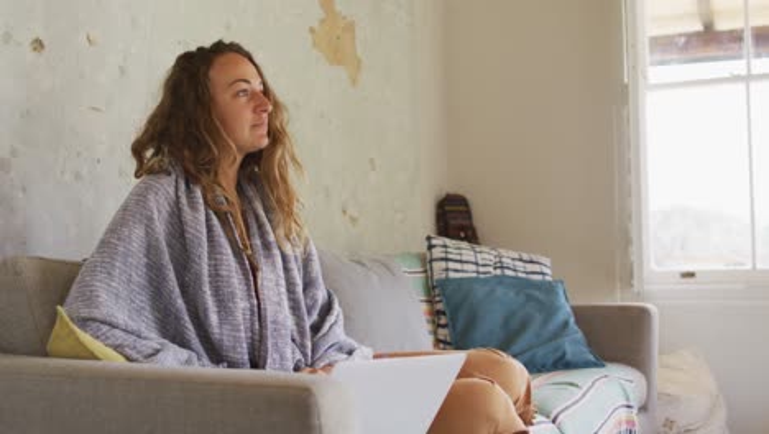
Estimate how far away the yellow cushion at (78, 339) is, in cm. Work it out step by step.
Edge pixels: (57, 305), (128, 362)
Real size: about 13.1 cm
Size in pixels = sqrt((128 - 57)^2 + (362 - 305)^2) = 91 px
Focal length: about 940 px
Depth = focal length * real size / size in pixels = 940 * 13.1 / 91 = 135.3 cm
